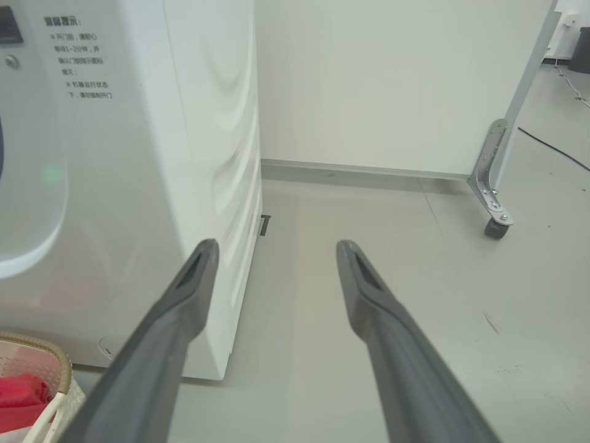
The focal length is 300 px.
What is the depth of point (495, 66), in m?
0.622
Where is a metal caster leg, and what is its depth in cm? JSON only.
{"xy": [501, 220], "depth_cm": 69.0}
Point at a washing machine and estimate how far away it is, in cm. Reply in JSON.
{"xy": [67, 133], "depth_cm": 20.7}
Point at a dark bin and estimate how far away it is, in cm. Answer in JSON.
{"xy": [586, 50], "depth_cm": 211.4}
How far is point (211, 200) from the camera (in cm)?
34.2
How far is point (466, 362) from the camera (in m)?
0.485
